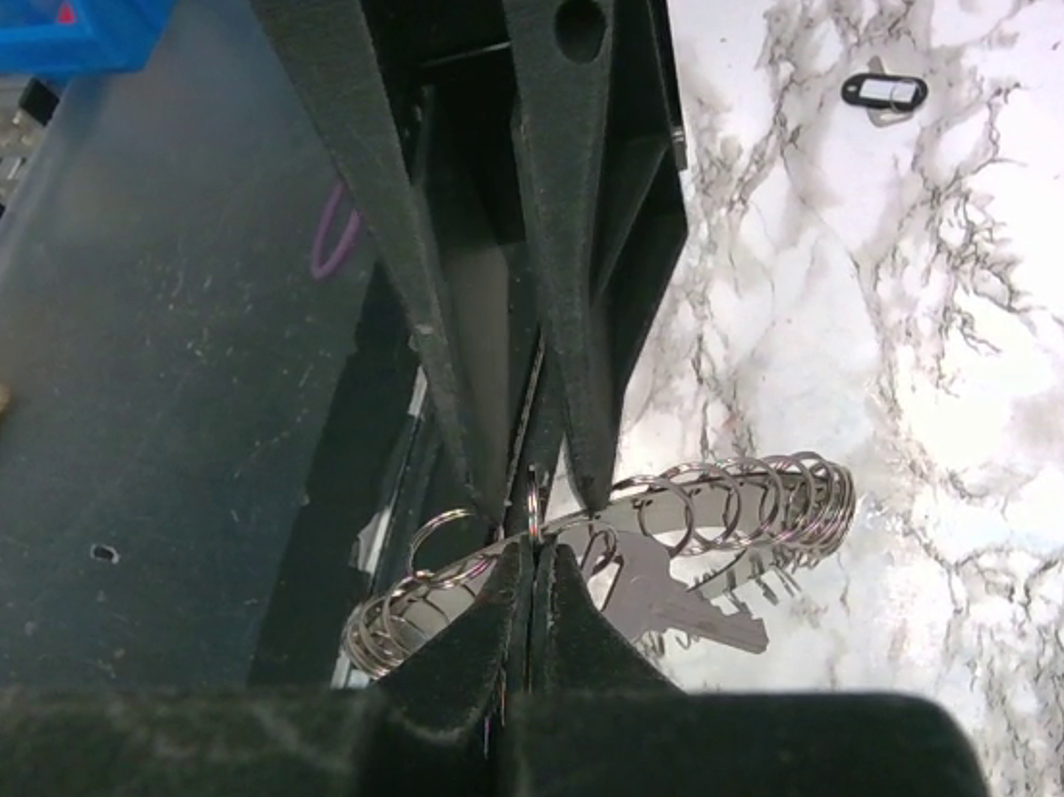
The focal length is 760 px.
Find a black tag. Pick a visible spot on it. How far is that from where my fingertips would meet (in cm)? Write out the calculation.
Where the fingertips would meet: at (541, 564), depth ~ 14.9 cm
Black tag: at (885, 89), depth ~ 44.4 cm
Ahead = object depth - fingertip depth = 44.4 - 14.9 = 29.5 cm
Right of the fingertips ~ 19.1 cm
Down from the fingertips ~ -24.1 cm
Straight-line distance = sqrt(ahead**2 + right**2 + down**2) = sqrt(29.5**2 + 19.1**2 + (-24.1)**2) = 42.6 cm
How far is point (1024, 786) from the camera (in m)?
0.314
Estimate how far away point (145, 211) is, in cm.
58.9
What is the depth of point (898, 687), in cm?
34.0
